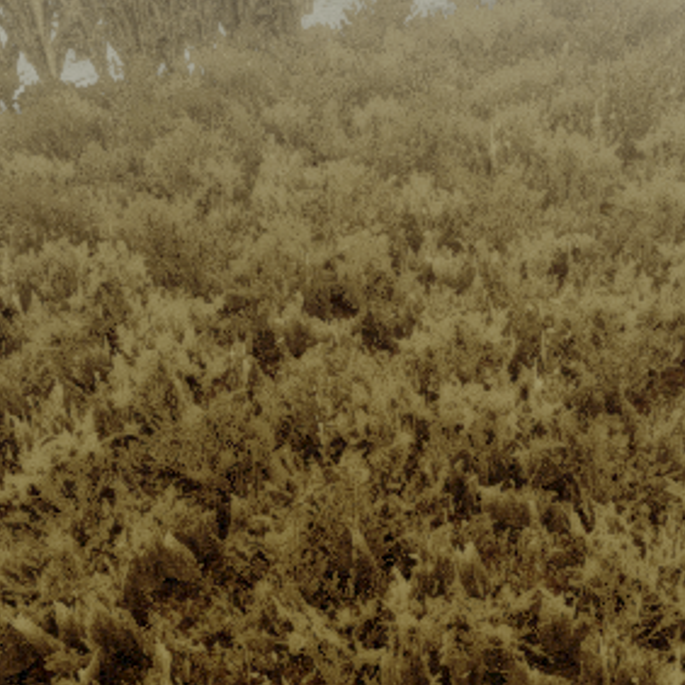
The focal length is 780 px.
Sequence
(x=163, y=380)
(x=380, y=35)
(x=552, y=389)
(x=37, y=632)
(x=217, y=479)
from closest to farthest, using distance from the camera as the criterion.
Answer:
(x=37, y=632)
(x=217, y=479)
(x=552, y=389)
(x=163, y=380)
(x=380, y=35)

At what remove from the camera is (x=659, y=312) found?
14.0 feet

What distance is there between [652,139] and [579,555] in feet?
13.9

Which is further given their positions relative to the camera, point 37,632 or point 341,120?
point 341,120

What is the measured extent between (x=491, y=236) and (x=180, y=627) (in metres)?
3.54

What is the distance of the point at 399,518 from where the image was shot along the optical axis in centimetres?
327

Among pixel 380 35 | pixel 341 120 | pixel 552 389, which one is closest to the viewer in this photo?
pixel 552 389

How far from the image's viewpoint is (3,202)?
6.09 meters

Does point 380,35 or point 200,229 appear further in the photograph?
point 380,35

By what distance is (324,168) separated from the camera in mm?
6809

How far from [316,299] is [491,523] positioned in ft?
8.01

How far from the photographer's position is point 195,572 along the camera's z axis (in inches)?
143

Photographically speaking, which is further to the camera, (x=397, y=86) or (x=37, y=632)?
(x=397, y=86)

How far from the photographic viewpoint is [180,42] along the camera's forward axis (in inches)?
384

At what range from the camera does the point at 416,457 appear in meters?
3.85

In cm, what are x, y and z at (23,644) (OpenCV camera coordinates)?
(-134, 129, 326)

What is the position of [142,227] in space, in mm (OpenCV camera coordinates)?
(-1328, -743, 5455)

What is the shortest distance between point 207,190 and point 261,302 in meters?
2.44

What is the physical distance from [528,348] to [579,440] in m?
0.97

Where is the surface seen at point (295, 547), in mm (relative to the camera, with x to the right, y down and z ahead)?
(-177, 813, 2985)

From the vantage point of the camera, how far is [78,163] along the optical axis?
719 centimetres

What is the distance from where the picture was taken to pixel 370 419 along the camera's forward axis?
3.65 meters

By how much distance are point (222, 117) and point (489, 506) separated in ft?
16.2
